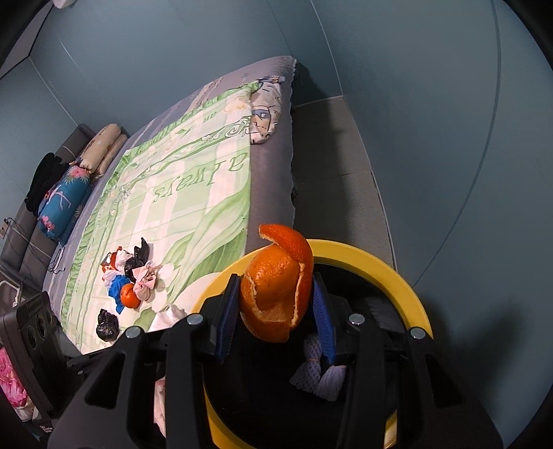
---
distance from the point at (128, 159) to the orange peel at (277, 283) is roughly 1324 millimeters
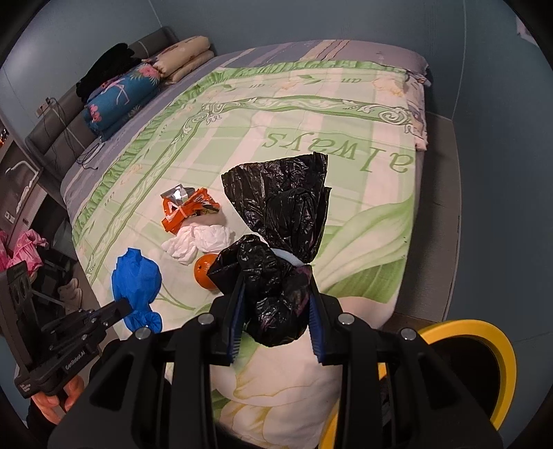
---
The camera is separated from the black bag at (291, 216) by 119 millimeters.
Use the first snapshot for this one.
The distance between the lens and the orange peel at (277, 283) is 106 millimeters.
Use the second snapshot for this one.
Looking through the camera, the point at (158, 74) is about 1132 millimeters away.
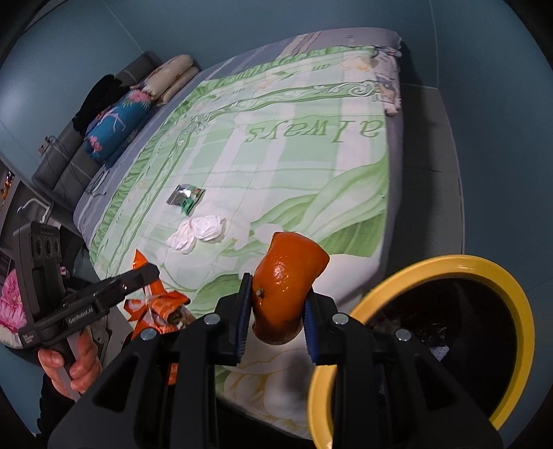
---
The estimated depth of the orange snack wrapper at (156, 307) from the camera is 145 millimeters.
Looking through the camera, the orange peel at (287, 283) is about 97 millimeters away.
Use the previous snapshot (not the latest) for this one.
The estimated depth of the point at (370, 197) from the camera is 337 millimeters.
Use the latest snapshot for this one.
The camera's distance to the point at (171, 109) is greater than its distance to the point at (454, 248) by 611 millimeters.
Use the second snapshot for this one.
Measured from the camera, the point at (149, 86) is 1108 millimeters away.
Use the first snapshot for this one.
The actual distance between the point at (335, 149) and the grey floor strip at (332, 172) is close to 186 millimeters.
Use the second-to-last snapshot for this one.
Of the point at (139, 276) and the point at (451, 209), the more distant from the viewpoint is the point at (451, 209).
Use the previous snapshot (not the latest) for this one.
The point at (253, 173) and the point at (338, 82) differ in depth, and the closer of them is the point at (253, 173).
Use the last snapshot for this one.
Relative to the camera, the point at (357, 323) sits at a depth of 76 millimeters.
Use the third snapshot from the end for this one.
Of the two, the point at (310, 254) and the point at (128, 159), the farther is the point at (128, 159).
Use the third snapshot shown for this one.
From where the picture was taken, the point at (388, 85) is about 456 millimeters away.
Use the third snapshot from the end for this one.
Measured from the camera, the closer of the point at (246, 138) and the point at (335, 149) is the point at (246, 138).
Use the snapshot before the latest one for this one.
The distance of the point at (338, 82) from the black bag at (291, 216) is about 664 millimeters.
